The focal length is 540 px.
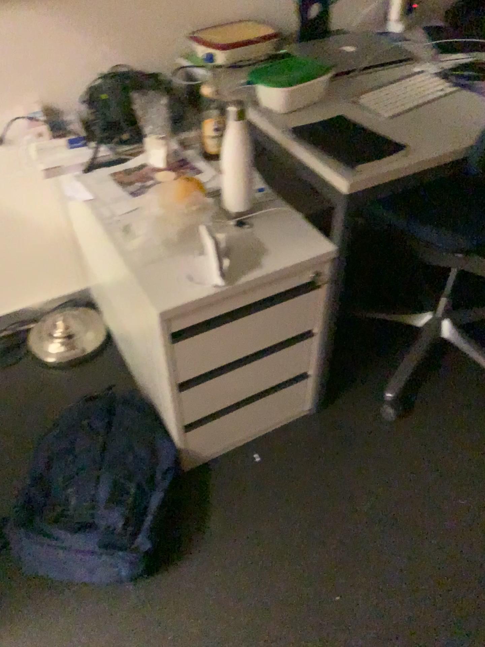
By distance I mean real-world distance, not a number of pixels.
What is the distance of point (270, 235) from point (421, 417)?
2.52ft

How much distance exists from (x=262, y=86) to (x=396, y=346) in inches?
36.6

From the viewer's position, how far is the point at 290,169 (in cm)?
208

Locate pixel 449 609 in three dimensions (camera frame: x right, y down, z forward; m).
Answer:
(0.47, 0.66, 1.21)

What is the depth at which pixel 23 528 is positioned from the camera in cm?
130

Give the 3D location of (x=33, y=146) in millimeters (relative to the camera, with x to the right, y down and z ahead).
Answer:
(-566, -461, 1466)

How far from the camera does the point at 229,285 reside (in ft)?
3.59

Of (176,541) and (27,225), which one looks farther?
(27,225)

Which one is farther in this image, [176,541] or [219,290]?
[176,541]

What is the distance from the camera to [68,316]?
1.86 metres

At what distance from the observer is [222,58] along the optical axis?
1495mm

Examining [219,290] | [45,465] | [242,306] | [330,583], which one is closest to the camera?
[219,290]

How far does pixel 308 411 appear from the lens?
1.57 meters

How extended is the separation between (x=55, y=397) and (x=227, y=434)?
1.90ft

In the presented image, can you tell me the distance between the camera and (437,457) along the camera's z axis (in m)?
1.48

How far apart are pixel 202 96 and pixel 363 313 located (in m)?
0.87

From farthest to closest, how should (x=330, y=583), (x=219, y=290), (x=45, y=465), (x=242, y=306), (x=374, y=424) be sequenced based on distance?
1. (x=374, y=424)
2. (x=45, y=465)
3. (x=330, y=583)
4. (x=242, y=306)
5. (x=219, y=290)

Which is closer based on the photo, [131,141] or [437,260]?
[131,141]

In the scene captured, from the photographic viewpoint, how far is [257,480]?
1445 millimetres

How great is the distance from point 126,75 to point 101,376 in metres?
0.90

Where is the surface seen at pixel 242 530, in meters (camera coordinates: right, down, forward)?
(0.00, 0.53, 1.35)

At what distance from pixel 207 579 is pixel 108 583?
0.74ft

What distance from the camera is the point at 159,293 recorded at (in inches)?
42.2
